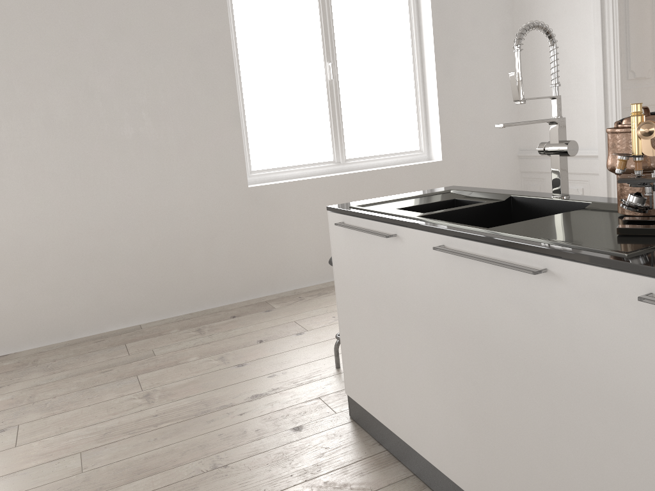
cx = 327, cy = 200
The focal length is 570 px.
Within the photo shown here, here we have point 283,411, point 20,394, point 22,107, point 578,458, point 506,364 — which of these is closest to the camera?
point 578,458

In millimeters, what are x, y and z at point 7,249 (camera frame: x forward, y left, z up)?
(3491, 1976, -305)

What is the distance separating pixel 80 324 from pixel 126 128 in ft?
4.34

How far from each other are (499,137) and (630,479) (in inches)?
168

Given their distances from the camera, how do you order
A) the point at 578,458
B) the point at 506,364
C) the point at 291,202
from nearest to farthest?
the point at 578,458 → the point at 506,364 → the point at 291,202

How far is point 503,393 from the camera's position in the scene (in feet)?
4.71

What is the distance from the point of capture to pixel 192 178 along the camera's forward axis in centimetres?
395

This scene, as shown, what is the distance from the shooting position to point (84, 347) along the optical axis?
3494 mm

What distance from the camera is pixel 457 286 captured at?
155 centimetres

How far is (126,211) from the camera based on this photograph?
3.78 meters

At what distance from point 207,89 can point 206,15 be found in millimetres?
511

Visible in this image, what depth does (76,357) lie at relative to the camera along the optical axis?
334cm

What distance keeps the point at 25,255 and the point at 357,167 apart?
252 cm

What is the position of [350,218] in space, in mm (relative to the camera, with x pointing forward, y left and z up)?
(2071, -83, -68)

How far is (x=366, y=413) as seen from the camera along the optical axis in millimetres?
2190

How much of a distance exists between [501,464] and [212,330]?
2.41m

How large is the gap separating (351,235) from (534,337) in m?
0.89

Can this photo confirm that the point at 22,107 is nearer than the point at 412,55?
Yes

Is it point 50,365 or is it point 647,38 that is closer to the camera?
point 50,365

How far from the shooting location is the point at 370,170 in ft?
15.0

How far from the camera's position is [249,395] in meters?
2.63

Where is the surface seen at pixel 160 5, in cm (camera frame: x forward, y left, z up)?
(378, 111, 130)

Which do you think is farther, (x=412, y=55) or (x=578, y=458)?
(x=412, y=55)
